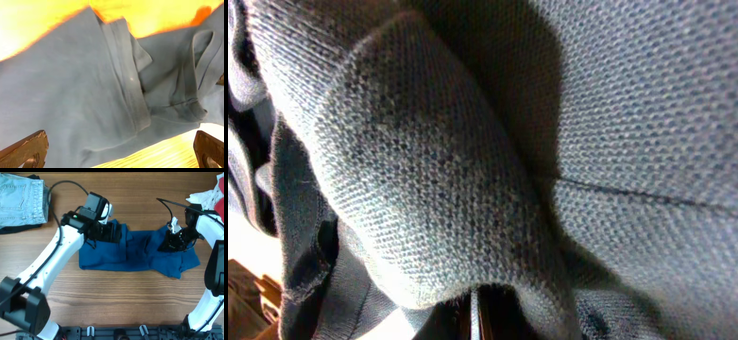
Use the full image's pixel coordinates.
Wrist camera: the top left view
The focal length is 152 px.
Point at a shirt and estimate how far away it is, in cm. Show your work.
Location: (89, 98)
Edge pixels: (104, 23), (138, 150)
Span in pixels = √((138 − 104)² + (150 − 23)²) = 131 px
Real span ≈ 21.8 cm
Distance from the camera = focal length × real span / span in pixels = 152 × 21.8 / 131 = 25.3 cm
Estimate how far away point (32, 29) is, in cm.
20.6
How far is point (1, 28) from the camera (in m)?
0.195
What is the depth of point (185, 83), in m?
0.265
